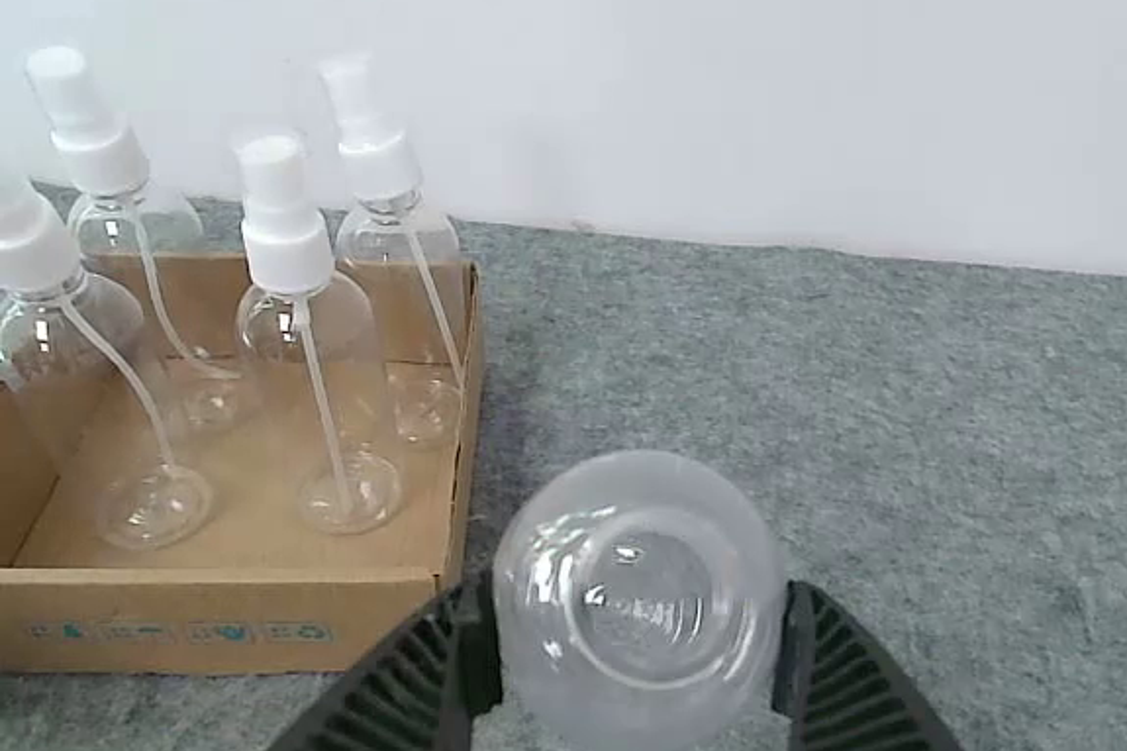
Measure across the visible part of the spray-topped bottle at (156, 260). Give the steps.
Actual span ≈ 14.6 cm
Edge pixels: (28, 58), (246, 403)
Span in the image = √((246 - 28)² + (403 - 58)²) = 408 px
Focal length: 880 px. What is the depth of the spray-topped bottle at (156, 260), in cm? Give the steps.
Distance = focal length × actual span / span in the image = 880 × 14.6 / 408 = 31.5 cm
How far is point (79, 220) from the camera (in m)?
0.282
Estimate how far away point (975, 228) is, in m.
0.455
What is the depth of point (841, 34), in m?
0.396
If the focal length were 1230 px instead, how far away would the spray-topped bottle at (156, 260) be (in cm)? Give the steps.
Distance = focal length × actual span / span in the image = 1230 × 14.6 / 408 = 44.0 cm
